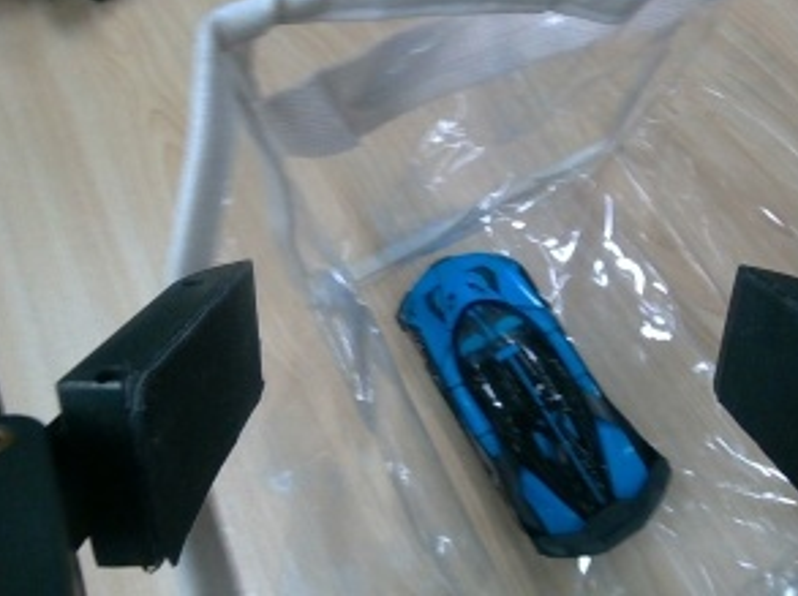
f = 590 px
Does a 5 inches opening suffice to grasp the blue toy car across its width? Answer yes or no. Answer: Yes.
How long is the blue toy car physically? (in inches) No need to be exact. Answer: 6
How far back from the lens is the blue toy car? (in inches) No need to be exact. Answer: 11
